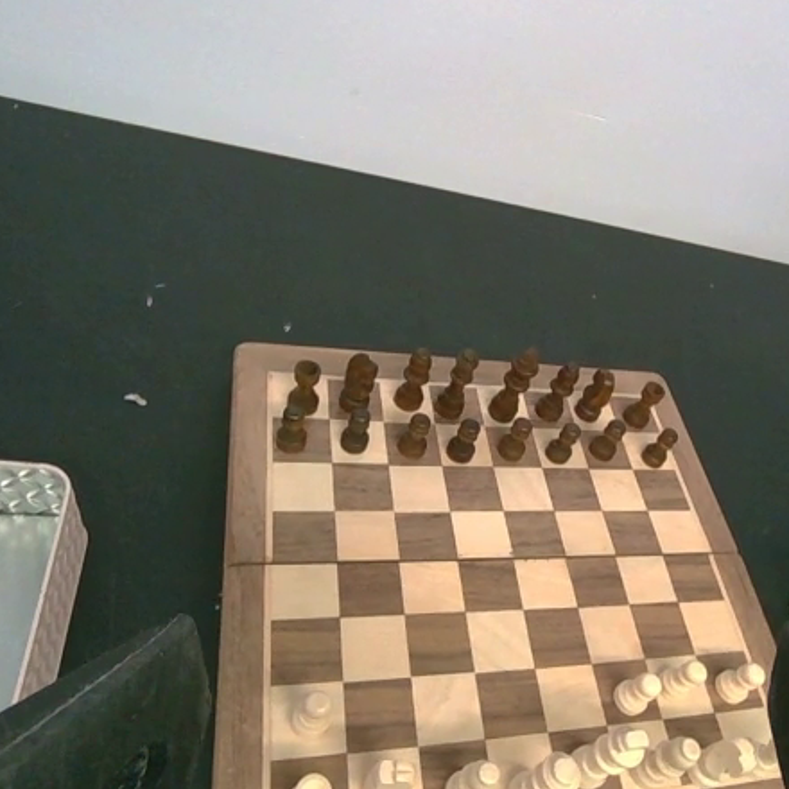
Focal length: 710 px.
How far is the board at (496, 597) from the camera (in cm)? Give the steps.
Real size ≈ 28.4 cm
Edges: (223, 597), (752, 597)
Size in the image = 752 − 223 = 529 px
Distance from the camera = focal length × real size ÷ size in the image = 710 × 28.4 ÷ 529 = 38.1 cm
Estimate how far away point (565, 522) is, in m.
0.40
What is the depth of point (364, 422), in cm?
37.4
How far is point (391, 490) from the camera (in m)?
0.38
